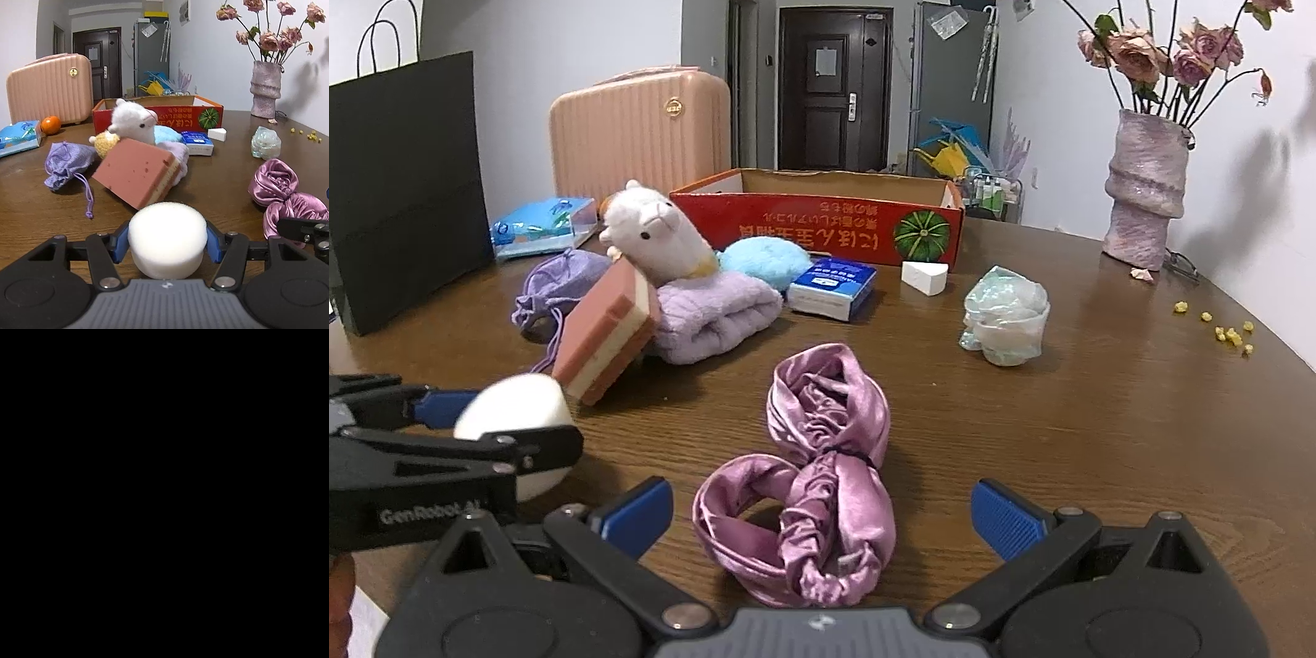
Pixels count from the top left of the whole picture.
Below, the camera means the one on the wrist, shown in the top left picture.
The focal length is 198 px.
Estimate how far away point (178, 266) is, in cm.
11.3
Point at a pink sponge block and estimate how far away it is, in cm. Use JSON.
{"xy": [139, 175], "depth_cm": 21.0}
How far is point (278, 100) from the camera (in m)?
0.858
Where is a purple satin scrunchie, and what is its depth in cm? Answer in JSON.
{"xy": [285, 195], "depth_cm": 18.9}
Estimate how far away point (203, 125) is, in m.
0.488
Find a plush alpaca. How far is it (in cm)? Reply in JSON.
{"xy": [135, 124], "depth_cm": 24.6}
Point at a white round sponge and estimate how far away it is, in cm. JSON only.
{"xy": [167, 239], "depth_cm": 11.9}
